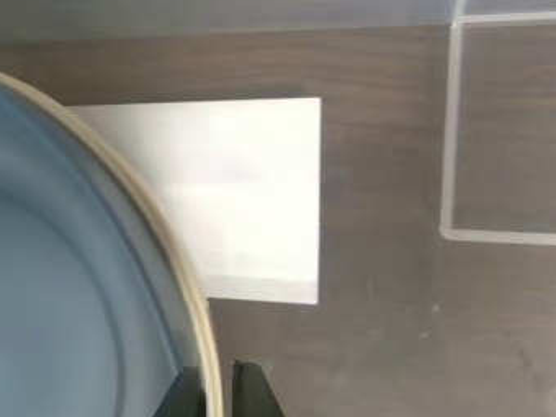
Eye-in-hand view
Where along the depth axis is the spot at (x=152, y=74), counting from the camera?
7.6 inches

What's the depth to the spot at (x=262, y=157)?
7.5 inches

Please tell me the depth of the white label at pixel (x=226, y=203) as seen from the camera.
7.6 inches

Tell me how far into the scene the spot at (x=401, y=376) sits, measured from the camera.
7.6 inches

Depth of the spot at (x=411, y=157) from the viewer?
7.3 inches

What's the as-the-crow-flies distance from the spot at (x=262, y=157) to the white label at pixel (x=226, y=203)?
0.8 inches

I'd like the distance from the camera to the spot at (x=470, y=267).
7.3 inches

